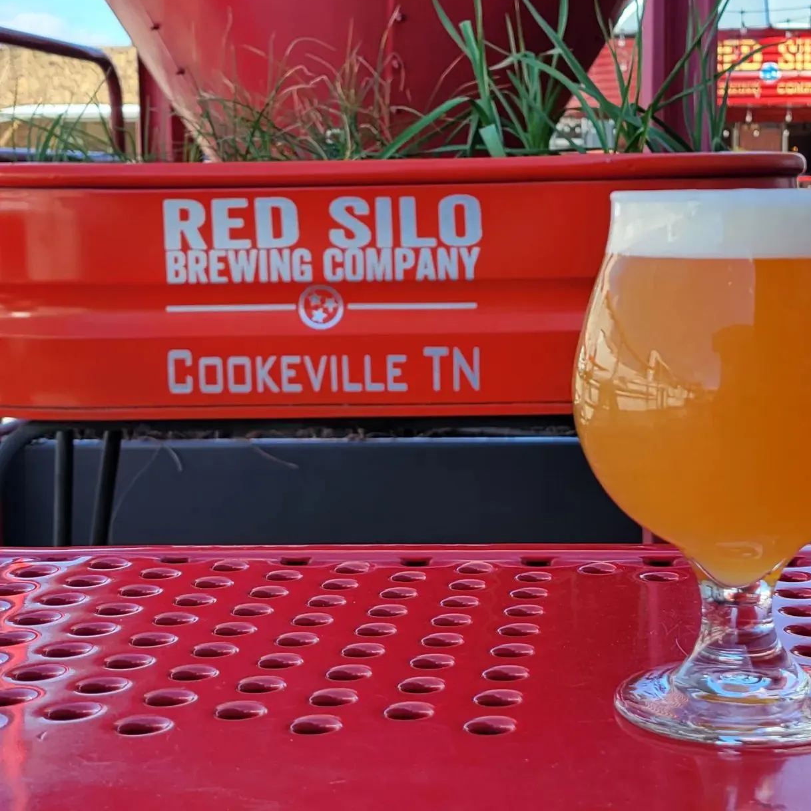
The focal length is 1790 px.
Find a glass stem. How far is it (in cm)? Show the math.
Location: (740, 643)
Edges: (700, 578), (771, 692)
Span in pixels = √((771 - 700)² + (692 - 578)²) = 134 px
True span ≈ 3.8 cm
Depth = focal length · true span / span in pixels = 1790 · 3.8 / 134 = 50.8 cm
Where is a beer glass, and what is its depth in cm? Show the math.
Location: (738, 427)
Edges: (734, 189), (742, 741)
Span in pixels = √((742 - 734)² + (741 - 189)²) = 552 px
True span ≈ 15.6 cm
Depth = focal length · true span / span in pixels = 1790 · 15.6 / 552 = 50.6 cm
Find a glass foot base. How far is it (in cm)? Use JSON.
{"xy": [740, 708], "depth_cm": 49.0}
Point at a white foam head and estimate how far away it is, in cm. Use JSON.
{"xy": [736, 224], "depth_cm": 50.9}
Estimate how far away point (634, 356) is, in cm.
51.6
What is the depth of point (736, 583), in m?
0.515
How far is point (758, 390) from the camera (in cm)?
49.6
